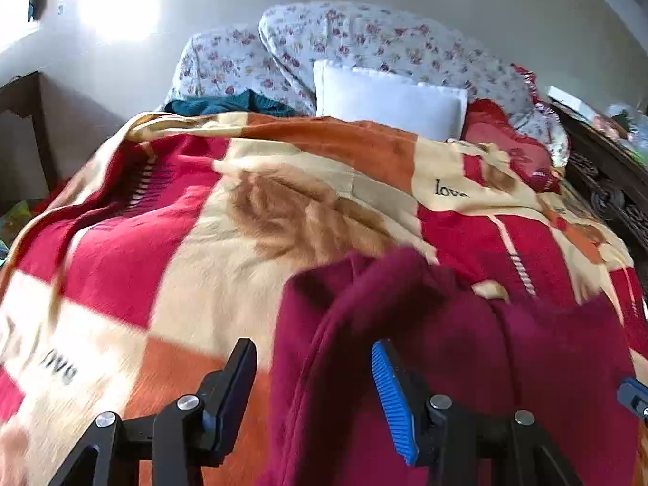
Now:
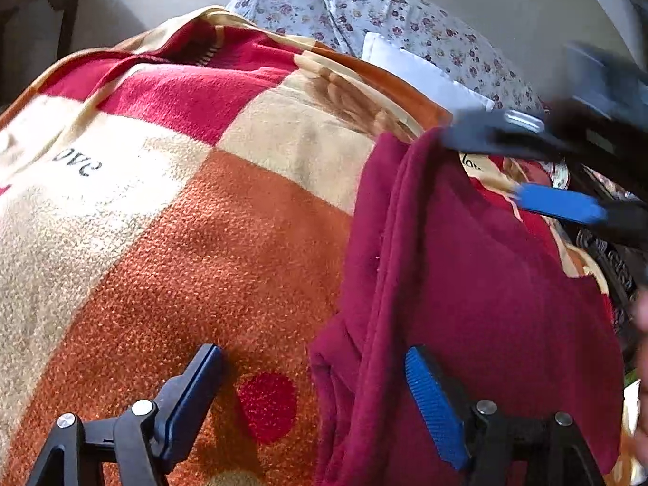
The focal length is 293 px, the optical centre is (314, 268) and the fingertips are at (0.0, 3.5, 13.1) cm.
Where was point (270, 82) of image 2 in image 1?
[190, 220]
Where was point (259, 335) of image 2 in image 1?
[214, 484]
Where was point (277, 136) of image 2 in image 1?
[195, 306]
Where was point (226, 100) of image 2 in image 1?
[148, 272]
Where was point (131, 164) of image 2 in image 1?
[96, 363]
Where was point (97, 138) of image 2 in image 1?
[67, 336]
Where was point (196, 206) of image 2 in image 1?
[147, 397]
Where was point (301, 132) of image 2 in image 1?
[215, 294]
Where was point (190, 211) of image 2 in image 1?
[145, 402]
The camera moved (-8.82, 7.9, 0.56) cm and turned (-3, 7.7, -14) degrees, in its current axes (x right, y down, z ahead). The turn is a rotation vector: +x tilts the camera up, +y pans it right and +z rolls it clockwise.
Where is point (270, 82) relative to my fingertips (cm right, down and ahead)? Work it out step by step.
Same point in image 1: (190, 220)
Lens distortion: significant, but it mostly cancels in the depth
Corrected for the turn = (190, 220) rotated by (3, -7.7, 14) degrees = (158, 164)
Disparity in x = 158 - 270 = -112 px
Pixels from centre = 158 - 314 = -156 px
Depth = (focal length * move right - pixels from centre * move ahead) / disparity = (293 * (-8.82) - (-156) * 0.56) / (-112) = (-2584.26 - (-87.36)) / (-112) = -2496.9 / (-112) = 22.3 cm
Right of the camera ≈ -3.9 cm
Down from the camera ≈ -16.8 cm
Offset = (right, down, depth) - fingertips = (-3.9, -16.8, 22.3) - (0.0, 3.5, 13.1) = (-3.9, -20.3, 9.2) cm
Between the fingers? no
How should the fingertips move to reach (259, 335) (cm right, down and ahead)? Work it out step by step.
Same point in image 1: (214, 484)
Lens distortion: too large to triangulate
Depth by eye ≈ 12.8 cm
Right of the camera = (x - centre x) * depth / focal length = (259 - 314) * 12.8 / 293 = -2.4 cm
Down from the camera = (y - centre y) * depth / focal length = (335 - 268) * 12.8 / 293 = 2.9 cm
Offset = (right, down, depth) - fingertips = (-2.4, 2.9, 12.8) - (0.0, 3.5, 13.1) = (-2.4, -0.6, -0.3) cm
Between the fingers? maybe
